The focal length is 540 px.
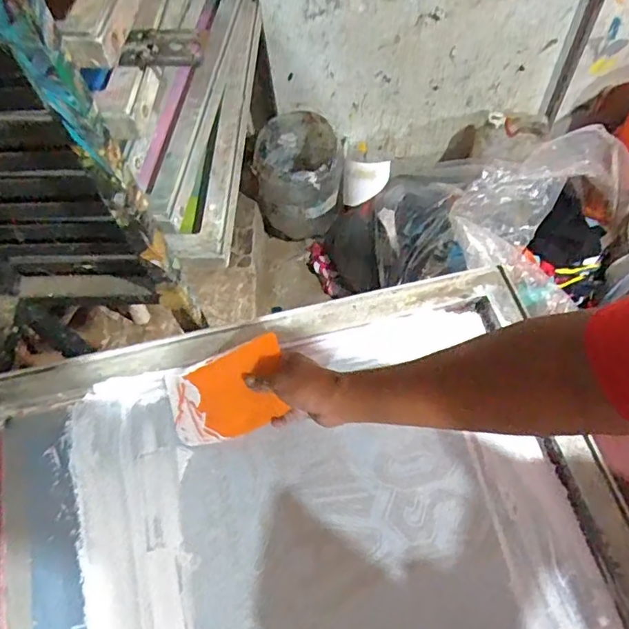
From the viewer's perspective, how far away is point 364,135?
5.034 feet

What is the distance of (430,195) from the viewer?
1.364 metres

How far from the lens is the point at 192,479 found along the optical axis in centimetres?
58.4

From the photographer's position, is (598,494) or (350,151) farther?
(350,151)

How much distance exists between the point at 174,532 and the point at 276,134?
3.854 feet

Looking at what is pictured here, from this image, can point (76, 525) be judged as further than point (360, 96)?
No

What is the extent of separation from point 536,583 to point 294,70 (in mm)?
1235

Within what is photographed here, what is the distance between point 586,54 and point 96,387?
1.245m

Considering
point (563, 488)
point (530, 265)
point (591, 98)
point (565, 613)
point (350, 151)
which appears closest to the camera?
point (565, 613)

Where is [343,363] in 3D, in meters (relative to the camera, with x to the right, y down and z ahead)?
(0.036, 0.060, 0.658)

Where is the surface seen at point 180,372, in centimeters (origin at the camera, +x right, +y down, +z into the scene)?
(-15.7, 6.8, 62.7)

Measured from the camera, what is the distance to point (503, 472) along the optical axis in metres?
0.600

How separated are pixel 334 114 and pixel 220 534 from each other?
1208mm

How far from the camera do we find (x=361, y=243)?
1.331 m

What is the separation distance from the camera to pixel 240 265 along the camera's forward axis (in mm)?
1413

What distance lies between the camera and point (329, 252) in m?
1.550

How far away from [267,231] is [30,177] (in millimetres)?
1045

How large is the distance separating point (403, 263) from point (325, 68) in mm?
544

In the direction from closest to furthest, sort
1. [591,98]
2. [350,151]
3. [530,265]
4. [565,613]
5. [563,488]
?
[565,613] → [563,488] → [530,265] → [591,98] → [350,151]

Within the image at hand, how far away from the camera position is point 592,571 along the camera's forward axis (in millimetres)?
556

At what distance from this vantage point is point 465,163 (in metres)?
1.409

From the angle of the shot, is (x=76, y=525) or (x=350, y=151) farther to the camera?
(x=350, y=151)

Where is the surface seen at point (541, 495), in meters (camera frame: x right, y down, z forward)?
(0.251, 0.200, 0.592)
